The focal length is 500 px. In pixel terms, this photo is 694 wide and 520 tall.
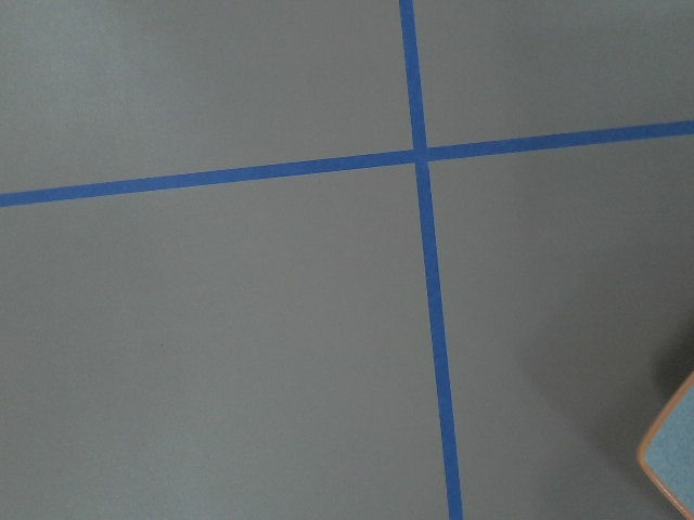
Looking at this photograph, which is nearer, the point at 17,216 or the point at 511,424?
the point at 511,424

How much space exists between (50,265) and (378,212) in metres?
0.26

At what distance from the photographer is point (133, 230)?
1.263 ft

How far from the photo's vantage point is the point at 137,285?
384mm

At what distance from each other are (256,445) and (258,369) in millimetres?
57

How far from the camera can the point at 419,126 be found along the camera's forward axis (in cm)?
37.4

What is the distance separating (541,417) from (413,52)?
0.28 m

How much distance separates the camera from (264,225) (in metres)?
0.38

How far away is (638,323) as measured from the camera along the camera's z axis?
1.187 ft

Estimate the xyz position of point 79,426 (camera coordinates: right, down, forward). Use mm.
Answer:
(-205, 126, 386)

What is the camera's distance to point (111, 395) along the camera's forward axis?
0.39m

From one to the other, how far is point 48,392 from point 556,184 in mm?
415

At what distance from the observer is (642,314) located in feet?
1.19

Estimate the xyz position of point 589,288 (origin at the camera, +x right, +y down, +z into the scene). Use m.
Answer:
(0.176, 0.019, 0.365)

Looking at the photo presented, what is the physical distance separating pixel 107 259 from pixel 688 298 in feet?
1.41

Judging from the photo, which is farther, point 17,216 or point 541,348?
point 17,216

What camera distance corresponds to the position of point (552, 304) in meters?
0.37

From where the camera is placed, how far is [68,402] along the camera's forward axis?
1.267ft

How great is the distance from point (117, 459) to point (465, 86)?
0.39 meters

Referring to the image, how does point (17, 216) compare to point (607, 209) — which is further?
point (17, 216)

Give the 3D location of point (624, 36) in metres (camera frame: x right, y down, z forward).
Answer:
(0.202, -0.165, 0.366)
